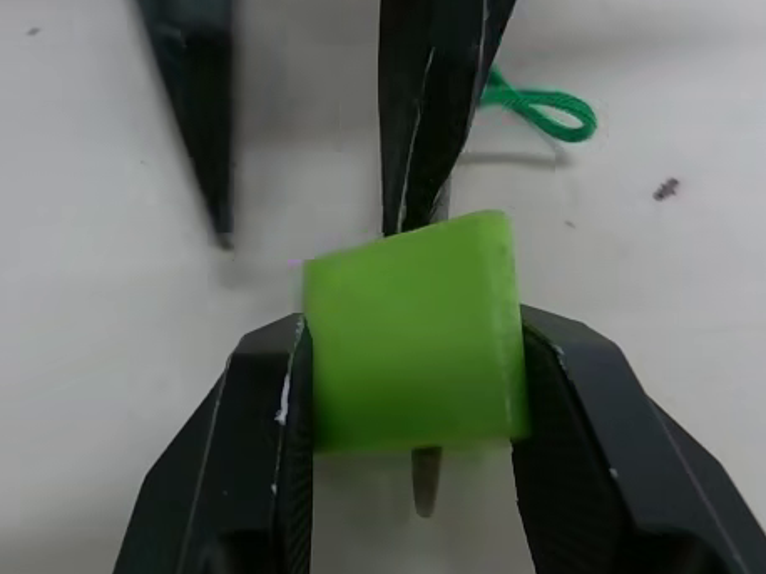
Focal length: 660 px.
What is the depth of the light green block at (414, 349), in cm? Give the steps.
True size: about 2.7 cm
Opposite edges: (404, 234), (424, 446)
Size in pixels = sqrt((424 - 404)^2 + (446 - 234)^2) = 213 px
Distance from the camera = focal length * true size / size in pixels = 660 * 2.7 / 213 = 8.4 cm
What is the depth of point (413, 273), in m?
0.08
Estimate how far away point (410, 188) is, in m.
0.10
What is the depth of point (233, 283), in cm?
10.4
